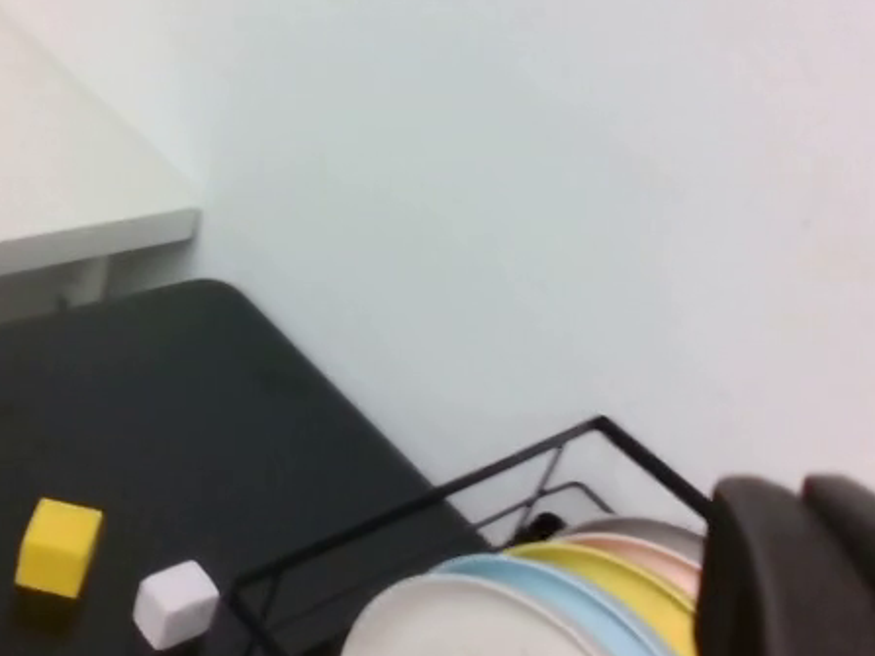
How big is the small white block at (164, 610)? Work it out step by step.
True span ≈ 4.8 cm
Endpoints: (135, 623), (216, 588)
Span in the image = √((216 − 135)² + (623 − 588)²) = 88 px
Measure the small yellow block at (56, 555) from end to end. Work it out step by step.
True span ≈ 5.0 cm
Endpoints: (47, 592), (69, 503)
Span in the image = √((69 − 47)² + (592 − 503)²) = 92 px
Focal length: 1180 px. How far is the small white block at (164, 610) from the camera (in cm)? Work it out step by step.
Distance from the camera = focal length × true span ÷ span in the image = 1180 × 4.8 ÷ 88 = 64.4 cm
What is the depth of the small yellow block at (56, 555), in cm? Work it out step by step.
Distance from the camera = focal length × true span ÷ span in the image = 1180 × 5.0 ÷ 92 = 64.1 cm
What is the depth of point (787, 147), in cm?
60.9
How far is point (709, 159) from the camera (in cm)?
64.2
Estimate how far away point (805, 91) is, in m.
0.595
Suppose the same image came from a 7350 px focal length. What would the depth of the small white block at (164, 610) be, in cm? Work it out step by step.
Distance from the camera = focal length × true span ÷ span in the image = 7350 × 4.8 ÷ 88 = 400.9 cm
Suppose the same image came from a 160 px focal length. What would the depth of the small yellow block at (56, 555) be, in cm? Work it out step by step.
Distance from the camera = focal length × true span ÷ span in the image = 160 × 5.0 ÷ 92 = 8.7 cm
